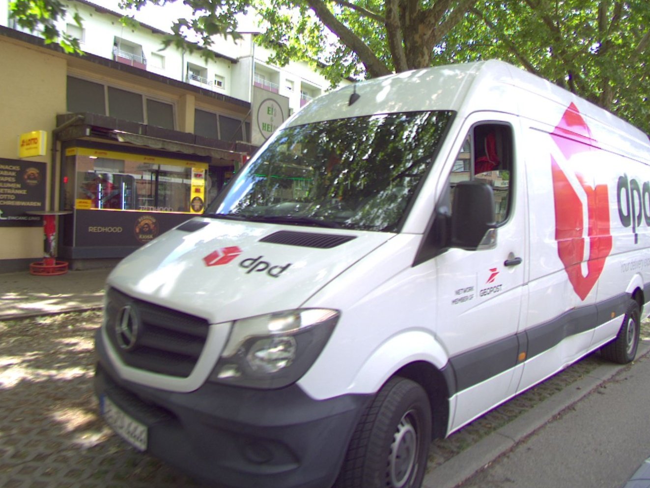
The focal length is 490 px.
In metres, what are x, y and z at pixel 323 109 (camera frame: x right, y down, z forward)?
(-0.02, -0.96, 3.62)

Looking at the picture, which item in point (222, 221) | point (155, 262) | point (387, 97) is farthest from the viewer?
point (387, 97)

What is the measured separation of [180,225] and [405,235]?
1.73 metres

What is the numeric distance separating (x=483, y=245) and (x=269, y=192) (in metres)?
2.01

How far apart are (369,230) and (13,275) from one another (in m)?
8.00

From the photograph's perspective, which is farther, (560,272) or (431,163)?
(560,272)

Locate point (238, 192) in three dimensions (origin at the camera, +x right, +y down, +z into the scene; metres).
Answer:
(-0.67, -0.38, 3.70)

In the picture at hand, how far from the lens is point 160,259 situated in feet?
8.43

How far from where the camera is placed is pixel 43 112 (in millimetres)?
8661

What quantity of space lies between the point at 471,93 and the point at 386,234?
3.97 ft

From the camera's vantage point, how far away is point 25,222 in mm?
8479

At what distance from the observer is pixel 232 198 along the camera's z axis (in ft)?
12.2

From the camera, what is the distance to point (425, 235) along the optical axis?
2.52 metres

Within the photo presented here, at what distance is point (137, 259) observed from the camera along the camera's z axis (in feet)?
8.96

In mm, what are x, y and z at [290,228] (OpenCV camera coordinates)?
(-186, -82, 2569)

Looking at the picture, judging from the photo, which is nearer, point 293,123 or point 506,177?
point 506,177

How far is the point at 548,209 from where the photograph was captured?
3664mm

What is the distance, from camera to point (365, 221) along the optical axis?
95.6 inches

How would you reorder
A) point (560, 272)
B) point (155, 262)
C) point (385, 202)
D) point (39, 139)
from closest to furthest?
1. point (155, 262)
2. point (385, 202)
3. point (560, 272)
4. point (39, 139)

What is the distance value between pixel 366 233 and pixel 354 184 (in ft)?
7.18

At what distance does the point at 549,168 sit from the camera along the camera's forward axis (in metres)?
3.74

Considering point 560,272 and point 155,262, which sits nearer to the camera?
point 155,262

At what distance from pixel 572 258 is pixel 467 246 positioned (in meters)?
1.77
